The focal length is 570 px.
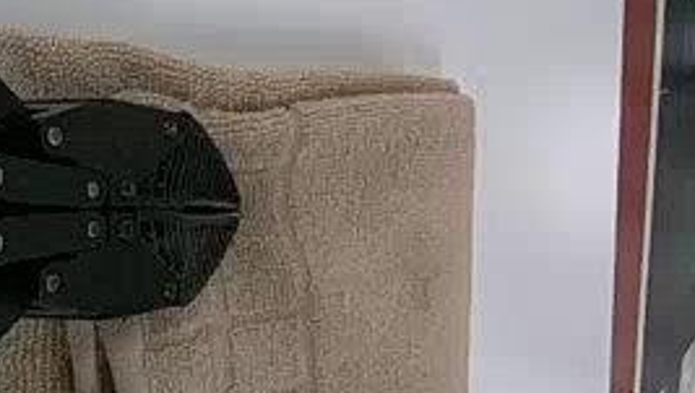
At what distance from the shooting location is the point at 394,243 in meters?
0.235

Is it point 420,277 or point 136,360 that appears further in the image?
point 420,277

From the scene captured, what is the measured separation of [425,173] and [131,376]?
13.3cm

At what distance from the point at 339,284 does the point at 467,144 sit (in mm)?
86

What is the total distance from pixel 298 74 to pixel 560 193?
0.730ft

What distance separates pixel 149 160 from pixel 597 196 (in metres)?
0.335

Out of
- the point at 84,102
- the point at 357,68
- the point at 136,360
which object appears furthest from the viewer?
the point at 357,68

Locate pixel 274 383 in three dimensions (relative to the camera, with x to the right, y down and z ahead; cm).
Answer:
(-2.6, 6.9, 21.0)

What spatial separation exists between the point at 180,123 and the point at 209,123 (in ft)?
0.062

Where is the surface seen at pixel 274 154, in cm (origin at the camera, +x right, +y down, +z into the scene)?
(-2.4, -1.4, 19.9)

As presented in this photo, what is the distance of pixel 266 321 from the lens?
0.207 metres

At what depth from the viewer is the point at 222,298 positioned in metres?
0.198

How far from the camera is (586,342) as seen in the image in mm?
425

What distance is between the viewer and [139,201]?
0.159m

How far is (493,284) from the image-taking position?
1.053 feet

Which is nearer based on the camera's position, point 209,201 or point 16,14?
point 16,14

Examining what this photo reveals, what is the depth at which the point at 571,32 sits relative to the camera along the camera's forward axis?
0.338 meters

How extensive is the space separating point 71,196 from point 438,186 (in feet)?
0.487

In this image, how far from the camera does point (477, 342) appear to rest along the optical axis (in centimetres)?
31.9

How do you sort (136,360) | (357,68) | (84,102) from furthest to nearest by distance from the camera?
(357,68) > (136,360) > (84,102)

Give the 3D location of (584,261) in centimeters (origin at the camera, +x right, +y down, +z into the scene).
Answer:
(17.5, 4.8, 39.8)

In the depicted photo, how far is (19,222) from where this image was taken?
0.408 ft
